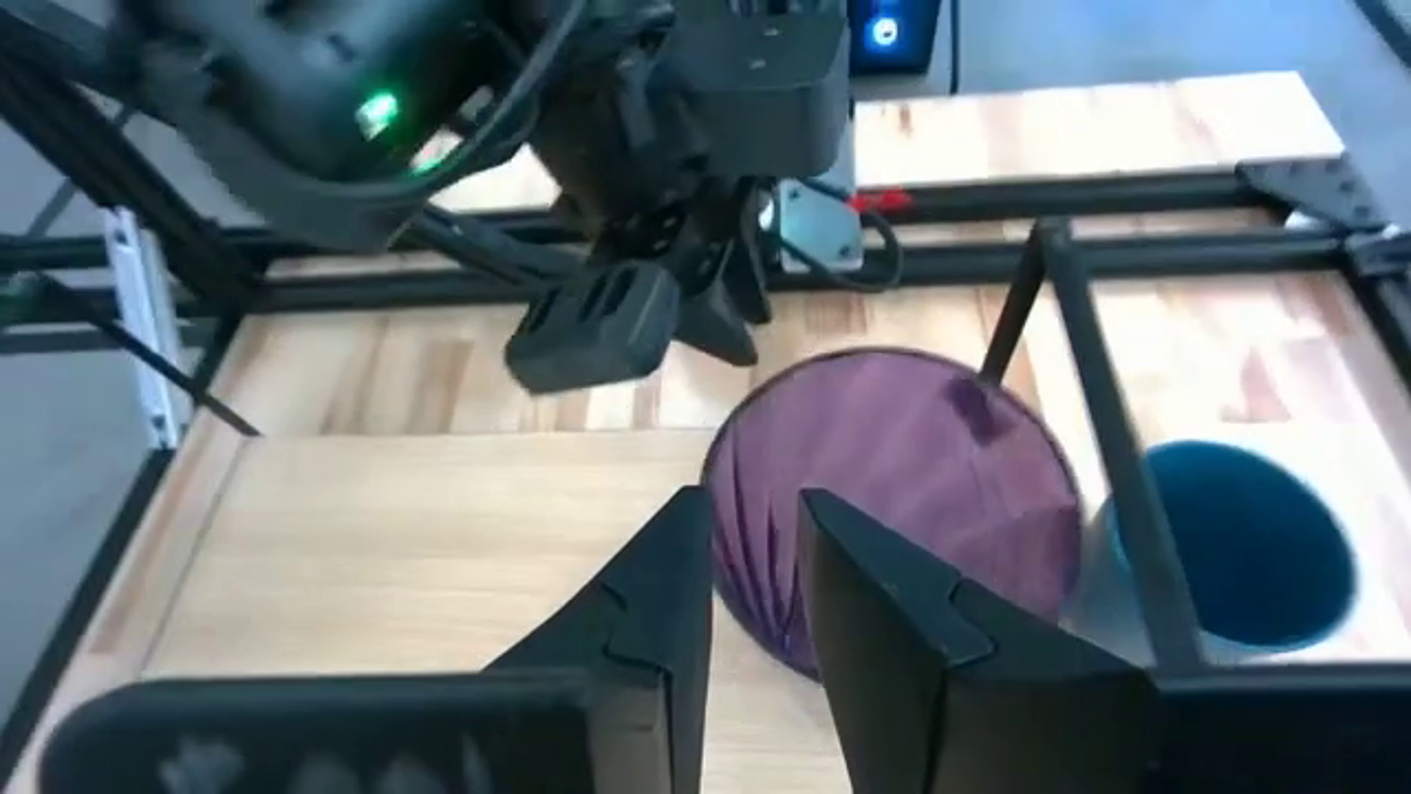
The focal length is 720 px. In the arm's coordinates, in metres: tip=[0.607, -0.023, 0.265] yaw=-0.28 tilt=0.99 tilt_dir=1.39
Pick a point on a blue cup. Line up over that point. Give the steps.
Blue cup: at (1257, 532)
Where the gripper would land: (805, 753)
Gap right in the image ≈ 0.186 m
Gap up in the image ≈ 0.073 m
Image right, in the arm's axes = (cos(yaw), sin(yaw)) = (cos(-0.28), sin(-0.28)) = (0.961, -0.276)
Image up, in the arm's axes = (-sin(yaw), cos(yaw)) = (0.276, 0.961)
Move = gap right × image right + gap up × image up = 0.186 × (0.961, -0.276) + 0.073 × (0.276, 0.961) = (0.199, 0.019) m
Goal = tip + move = (0.607, -0.023) + (0.199, 0.019) = (0.806, -0.004) m
Distance to move = √(0.199² + 0.019²) = 0.200 m
Lined up already (within 0.02 m)? 0.200 ≥ 0.02, so no
